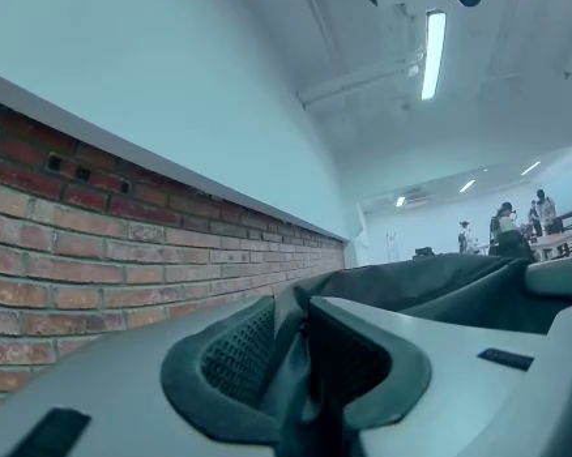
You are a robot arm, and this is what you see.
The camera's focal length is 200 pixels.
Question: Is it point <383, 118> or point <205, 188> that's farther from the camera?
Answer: point <383, 118>

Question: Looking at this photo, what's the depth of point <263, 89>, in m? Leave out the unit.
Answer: 1.1

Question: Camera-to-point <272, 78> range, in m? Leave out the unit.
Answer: 1.2

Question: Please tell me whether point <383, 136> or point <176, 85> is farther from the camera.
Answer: point <383, 136>

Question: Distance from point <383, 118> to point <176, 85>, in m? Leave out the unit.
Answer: 3.0

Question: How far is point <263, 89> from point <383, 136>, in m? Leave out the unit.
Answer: 2.7

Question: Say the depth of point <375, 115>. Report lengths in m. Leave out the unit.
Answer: 2.5

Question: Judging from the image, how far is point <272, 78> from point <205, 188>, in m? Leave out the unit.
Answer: 1.1

